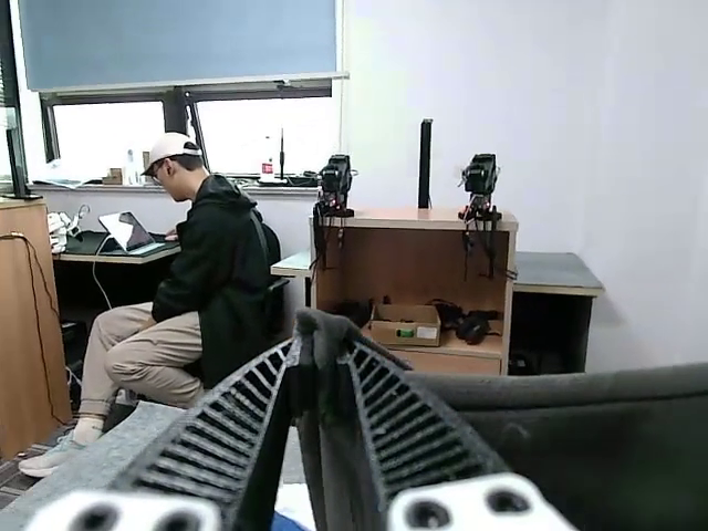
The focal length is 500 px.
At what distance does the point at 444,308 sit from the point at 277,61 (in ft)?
4.483

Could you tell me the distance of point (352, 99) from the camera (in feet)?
7.227

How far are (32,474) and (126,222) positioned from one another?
1.115m

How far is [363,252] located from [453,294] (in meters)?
0.306

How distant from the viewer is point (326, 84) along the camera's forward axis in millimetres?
2250

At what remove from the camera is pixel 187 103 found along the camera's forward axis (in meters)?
2.449

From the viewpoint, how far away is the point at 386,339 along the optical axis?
1467 mm

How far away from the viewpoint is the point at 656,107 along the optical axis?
5.818 feet

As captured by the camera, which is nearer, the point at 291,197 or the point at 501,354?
the point at 501,354

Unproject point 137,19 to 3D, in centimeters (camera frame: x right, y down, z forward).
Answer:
(-95.4, -112.1, 236.7)

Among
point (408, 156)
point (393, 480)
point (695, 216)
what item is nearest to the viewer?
point (393, 480)

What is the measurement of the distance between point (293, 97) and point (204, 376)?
128.4 centimetres

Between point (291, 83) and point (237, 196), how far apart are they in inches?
27.54

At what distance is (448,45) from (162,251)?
1.493m

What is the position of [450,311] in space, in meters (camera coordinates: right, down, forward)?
(0.332, 0.160, 1.530)

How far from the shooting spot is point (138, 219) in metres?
2.614

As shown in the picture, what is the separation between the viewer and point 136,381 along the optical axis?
185.0 cm

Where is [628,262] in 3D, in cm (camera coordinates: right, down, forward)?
(108.2, 1.5, 190.6)

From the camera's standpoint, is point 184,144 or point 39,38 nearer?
point 184,144

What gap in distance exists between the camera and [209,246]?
1812mm

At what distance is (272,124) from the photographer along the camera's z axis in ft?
7.787

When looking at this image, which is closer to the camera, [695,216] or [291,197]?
[695,216]

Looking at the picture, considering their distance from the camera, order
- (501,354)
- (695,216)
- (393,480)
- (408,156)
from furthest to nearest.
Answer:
(408,156), (695,216), (501,354), (393,480)
